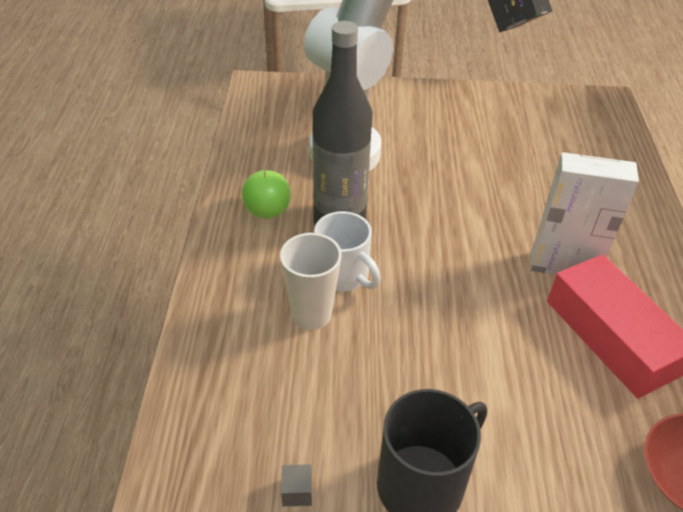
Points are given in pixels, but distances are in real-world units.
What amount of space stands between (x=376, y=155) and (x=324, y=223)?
0.215m

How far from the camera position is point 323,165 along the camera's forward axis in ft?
3.015

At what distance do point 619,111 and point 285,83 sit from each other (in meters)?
0.586

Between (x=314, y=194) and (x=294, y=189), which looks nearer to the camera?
(x=314, y=194)

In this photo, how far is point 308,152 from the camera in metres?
1.138

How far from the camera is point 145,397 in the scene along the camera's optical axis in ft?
2.679

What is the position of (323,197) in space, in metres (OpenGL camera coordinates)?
(-0.025, 0.079, -0.959)

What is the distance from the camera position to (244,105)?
1225 mm

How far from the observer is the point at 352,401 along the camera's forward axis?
0.819m

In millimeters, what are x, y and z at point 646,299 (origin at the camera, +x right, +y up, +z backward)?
(369, -52, -863)

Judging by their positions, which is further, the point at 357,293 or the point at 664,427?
the point at 357,293

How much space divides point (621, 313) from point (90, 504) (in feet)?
3.790

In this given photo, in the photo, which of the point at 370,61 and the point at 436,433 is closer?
the point at 436,433

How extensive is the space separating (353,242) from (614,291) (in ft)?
1.098

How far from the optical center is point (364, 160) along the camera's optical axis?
92.0cm

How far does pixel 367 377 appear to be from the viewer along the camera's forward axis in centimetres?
84.2

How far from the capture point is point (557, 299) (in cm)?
90.6
